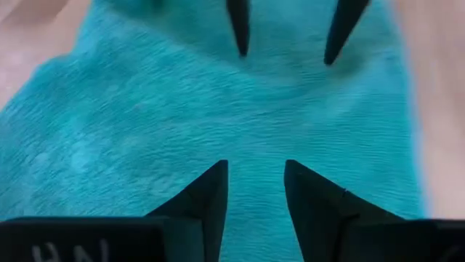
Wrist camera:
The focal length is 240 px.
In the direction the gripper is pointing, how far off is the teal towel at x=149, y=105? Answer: Roughly 6.6 centimeters ahead of the tips.
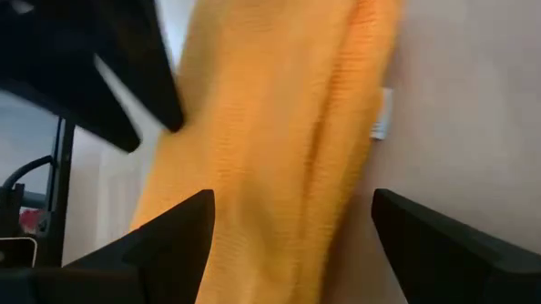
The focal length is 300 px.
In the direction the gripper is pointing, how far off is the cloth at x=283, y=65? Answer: Roughly 2.4 centimeters ahead of the tips.
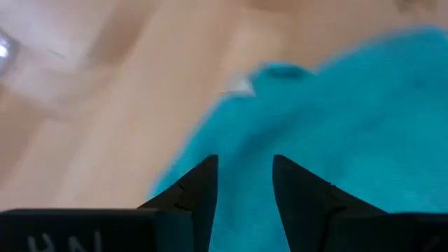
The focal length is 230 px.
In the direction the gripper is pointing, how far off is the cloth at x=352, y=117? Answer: Roughly 6.4 centimeters ahead of the tips.
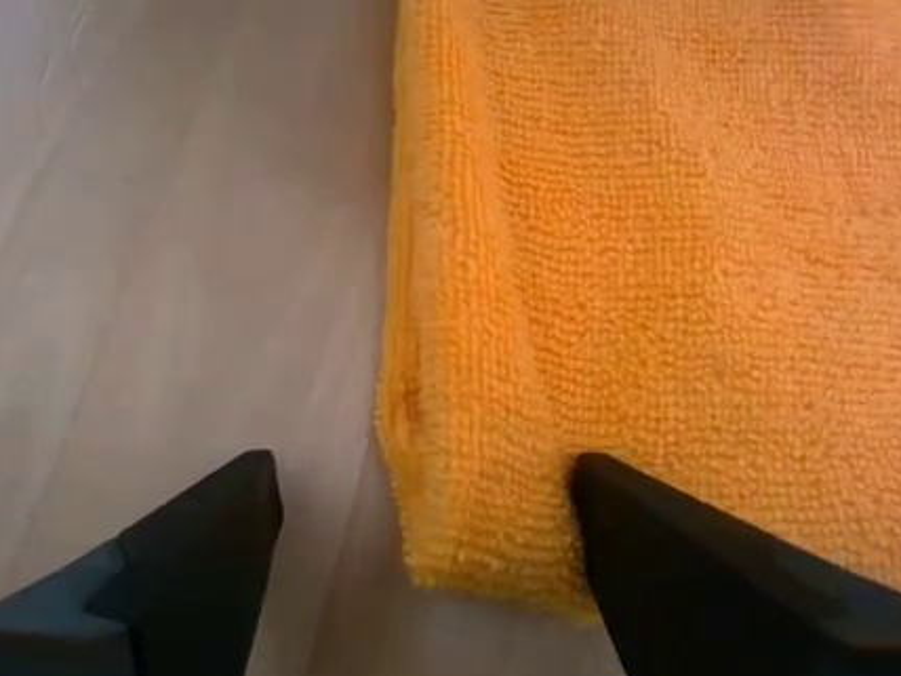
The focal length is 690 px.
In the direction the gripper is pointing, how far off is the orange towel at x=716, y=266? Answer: Roughly 2.5 centimeters ahead of the tips.
